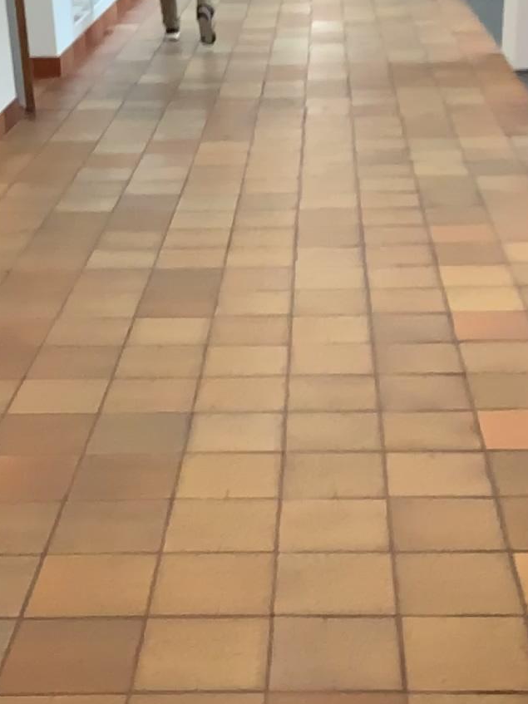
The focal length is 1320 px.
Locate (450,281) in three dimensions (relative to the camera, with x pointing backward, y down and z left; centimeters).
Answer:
(-444, -24, -63)

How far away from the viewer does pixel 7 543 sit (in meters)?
2.91

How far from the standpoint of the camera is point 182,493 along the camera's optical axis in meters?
3.09

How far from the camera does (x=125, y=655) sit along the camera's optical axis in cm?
249

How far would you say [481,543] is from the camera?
9.35 feet

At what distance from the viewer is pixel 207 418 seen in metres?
3.49

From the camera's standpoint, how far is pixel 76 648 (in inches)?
98.9

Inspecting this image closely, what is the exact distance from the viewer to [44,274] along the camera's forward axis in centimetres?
462

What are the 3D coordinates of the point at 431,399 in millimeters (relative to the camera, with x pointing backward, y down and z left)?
(-3561, 130, -453)

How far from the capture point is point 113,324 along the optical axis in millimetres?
4162

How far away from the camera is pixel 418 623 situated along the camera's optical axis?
2561 millimetres

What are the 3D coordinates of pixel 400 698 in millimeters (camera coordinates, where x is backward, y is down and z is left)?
(-2341, 620, -244)
